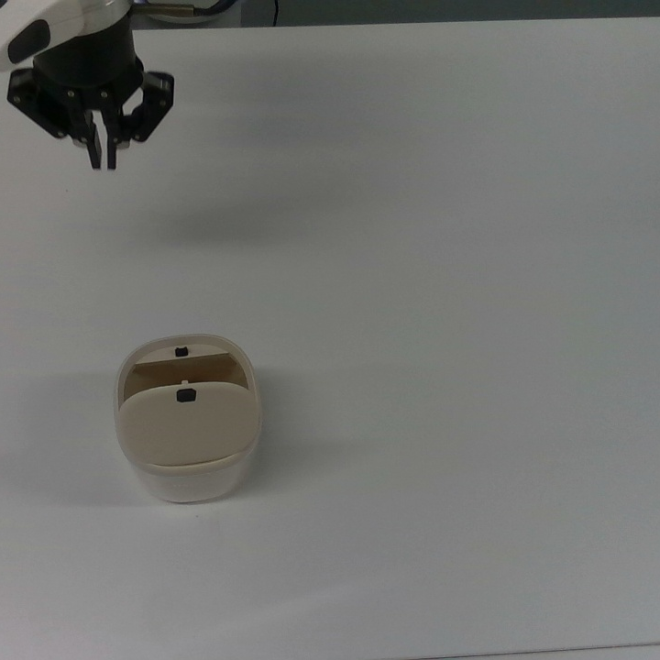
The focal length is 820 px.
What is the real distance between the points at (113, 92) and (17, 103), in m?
0.079
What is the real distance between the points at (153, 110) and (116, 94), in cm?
3.1
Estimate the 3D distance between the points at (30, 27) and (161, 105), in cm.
15.1
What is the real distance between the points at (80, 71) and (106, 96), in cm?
4.9
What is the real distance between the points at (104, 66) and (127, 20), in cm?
3.7
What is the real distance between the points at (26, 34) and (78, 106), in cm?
12.6
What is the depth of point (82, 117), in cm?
65.2
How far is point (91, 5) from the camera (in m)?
0.525
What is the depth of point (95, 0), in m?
0.524
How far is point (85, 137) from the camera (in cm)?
68.1
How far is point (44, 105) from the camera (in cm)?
65.8
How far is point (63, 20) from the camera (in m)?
0.524
